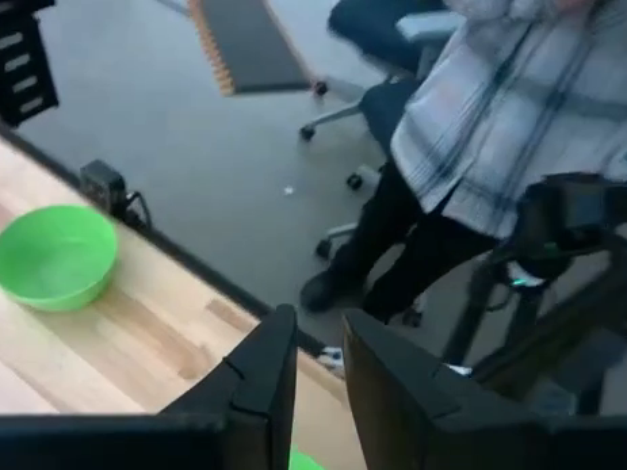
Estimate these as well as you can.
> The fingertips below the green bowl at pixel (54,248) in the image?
yes
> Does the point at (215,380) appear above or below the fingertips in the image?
below
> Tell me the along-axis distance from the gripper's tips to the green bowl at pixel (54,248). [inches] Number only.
12.6
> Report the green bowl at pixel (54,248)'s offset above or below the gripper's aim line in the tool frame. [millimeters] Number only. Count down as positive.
96
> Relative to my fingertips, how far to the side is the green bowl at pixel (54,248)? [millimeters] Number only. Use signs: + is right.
-240
